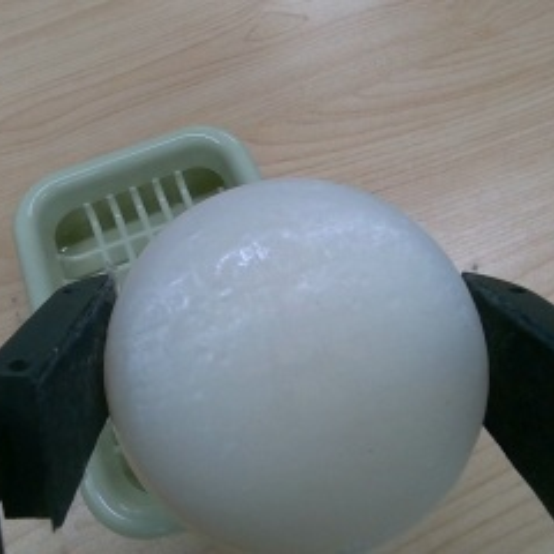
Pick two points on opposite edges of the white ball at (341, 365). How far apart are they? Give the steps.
Real span ~ 6.1 cm
Opposite edges: (107, 365), (485, 365)
Span in the image = 485 - 107 = 378 px
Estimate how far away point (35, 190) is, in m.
0.172
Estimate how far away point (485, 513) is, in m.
0.162
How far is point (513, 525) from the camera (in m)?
0.161
